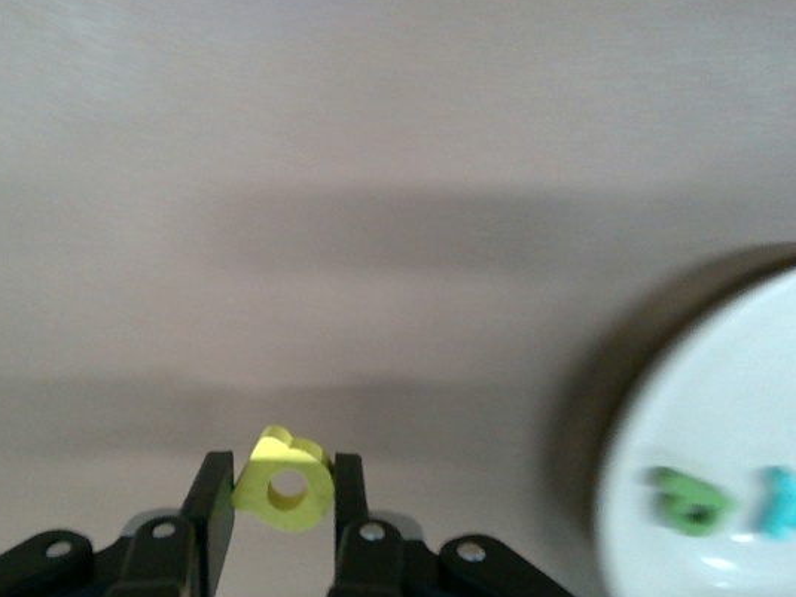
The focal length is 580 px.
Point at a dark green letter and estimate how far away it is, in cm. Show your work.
Position in the image: (689, 503)
Endpoints: (652, 490), (722, 519)
Size in the image = √((722 − 652)² + (519 − 490)²) = 76 px
Actual size ≈ 3.1 cm
Distance = focal length × actual size ÷ size in the image = 580 × 3.1 ÷ 76 = 23.7 cm
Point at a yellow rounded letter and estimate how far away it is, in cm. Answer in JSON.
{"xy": [286, 481], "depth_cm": 15.7}
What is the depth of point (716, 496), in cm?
23.8
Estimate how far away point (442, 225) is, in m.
0.22
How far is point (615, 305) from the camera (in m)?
0.23
